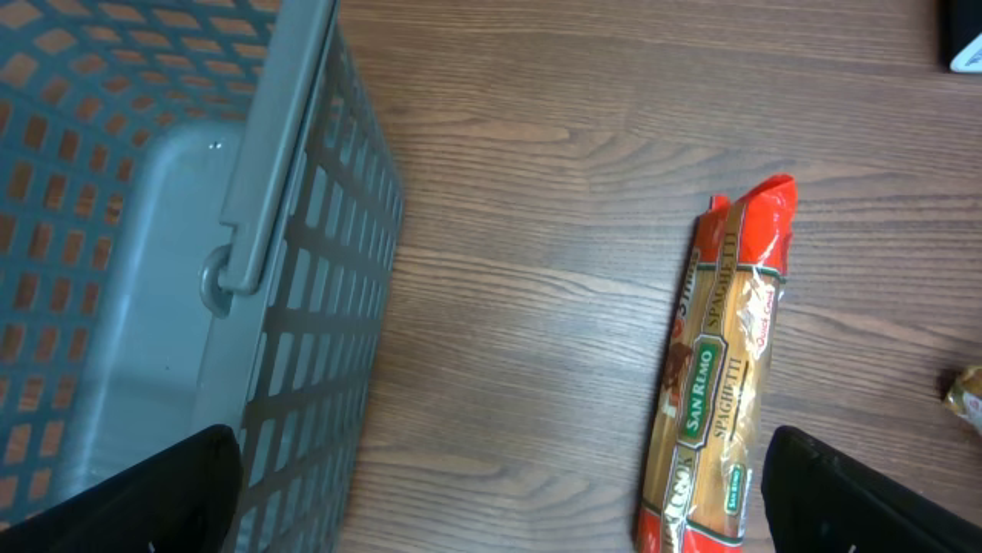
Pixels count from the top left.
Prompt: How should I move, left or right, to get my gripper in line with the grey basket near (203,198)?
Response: Left

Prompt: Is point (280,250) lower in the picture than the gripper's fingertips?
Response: No

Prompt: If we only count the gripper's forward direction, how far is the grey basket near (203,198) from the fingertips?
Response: 35.8 centimetres

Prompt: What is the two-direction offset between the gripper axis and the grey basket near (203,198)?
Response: 26.1 centimetres to the left, 5.9 centimetres down

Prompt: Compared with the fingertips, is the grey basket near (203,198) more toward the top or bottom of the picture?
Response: Top

